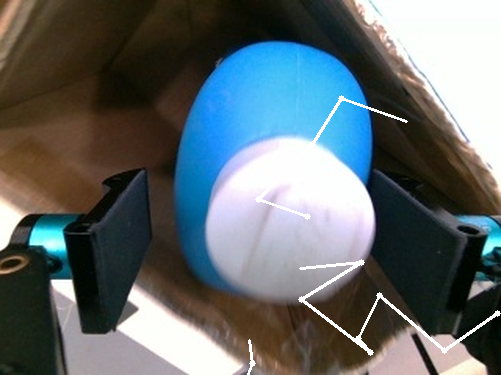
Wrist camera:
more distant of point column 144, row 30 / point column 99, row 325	Point column 144, row 30
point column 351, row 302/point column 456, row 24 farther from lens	Point column 456, row 24
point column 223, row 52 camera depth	23.3 cm
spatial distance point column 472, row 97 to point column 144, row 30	23.7 cm
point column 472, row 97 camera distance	25.6 cm
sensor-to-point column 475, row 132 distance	26.7 cm
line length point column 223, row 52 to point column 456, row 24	15.7 cm
